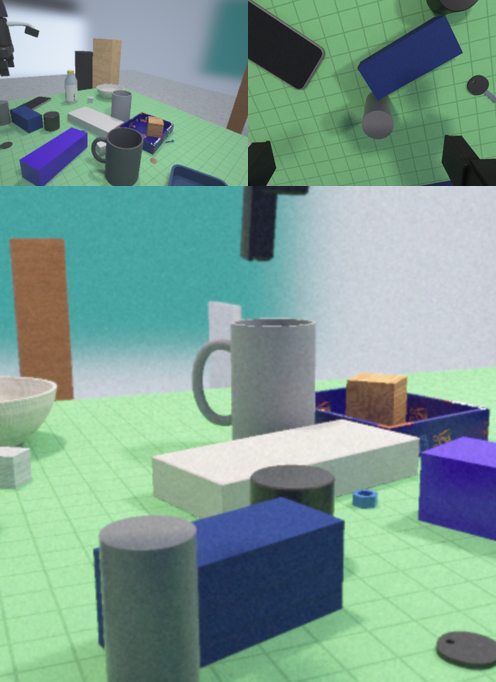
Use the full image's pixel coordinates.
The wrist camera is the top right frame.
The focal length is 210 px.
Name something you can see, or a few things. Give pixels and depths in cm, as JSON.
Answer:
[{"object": "key", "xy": [480, 87], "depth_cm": 28.9}, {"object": "cylinder", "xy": [377, 117], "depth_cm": 22.8}, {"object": "phone", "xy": [281, 48], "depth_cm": 27.6}, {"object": "block", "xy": [410, 56], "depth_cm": 23.6}]

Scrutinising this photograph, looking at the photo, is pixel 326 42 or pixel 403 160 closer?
pixel 326 42

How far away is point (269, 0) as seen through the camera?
0.873ft

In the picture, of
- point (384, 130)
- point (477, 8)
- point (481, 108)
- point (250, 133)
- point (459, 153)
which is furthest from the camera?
point (250, 133)

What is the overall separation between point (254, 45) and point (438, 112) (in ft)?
0.888

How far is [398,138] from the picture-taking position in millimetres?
320

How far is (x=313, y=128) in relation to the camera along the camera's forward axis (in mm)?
319

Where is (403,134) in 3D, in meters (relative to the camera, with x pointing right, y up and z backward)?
(0.049, -0.064, -0.318)

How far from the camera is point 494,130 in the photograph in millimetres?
312

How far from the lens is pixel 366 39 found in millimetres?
277

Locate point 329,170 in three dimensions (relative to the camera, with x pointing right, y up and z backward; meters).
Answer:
(-0.070, -0.127, -0.342)

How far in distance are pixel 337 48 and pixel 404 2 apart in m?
0.105

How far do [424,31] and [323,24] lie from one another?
132mm

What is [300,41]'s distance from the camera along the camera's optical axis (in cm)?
27.2

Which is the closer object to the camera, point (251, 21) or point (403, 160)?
point (251, 21)

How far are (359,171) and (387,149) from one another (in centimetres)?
6.2

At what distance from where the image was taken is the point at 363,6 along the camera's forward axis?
26.5 cm

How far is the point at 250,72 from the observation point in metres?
0.296
